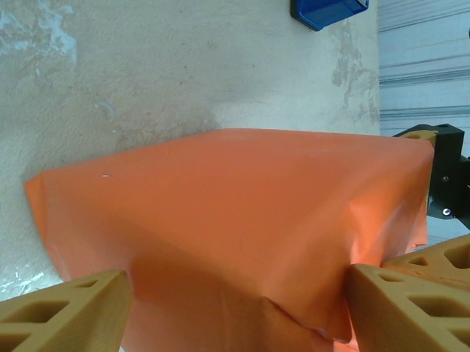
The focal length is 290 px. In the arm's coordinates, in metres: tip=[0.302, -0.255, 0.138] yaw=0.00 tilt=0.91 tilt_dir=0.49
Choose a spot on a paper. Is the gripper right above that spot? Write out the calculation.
Paper: at (235, 213)
Where the gripper would land: (85, 219)
Error right in the image: about -0.003 m
Error up in the image: about 0.022 m
Image right, in the arm's axes = (cos(yaw), sin(yaw)) = (cos(0.00), sin(0.00)) = (1.000, 0.000)
Image up, in the arm's axes = (-sin(yaw), cos(yaw)) = (0.000, 1.000)
Move = error right * image right + error up * image up = -0.003 * (1.000, 0.000) + 0.022 * (0.000, 1.000) = (-0.003, 0.022) m
Target = tip + move = (0.302, -0.255) + (-0.003, 0.022) = (0.299, -0.233) m
Length of the move = sqrt((-0.003)^2 + 0.022^2) = 0.022 m
Lined up (within 0.02 m)? 0.022 >= 0.02, so no
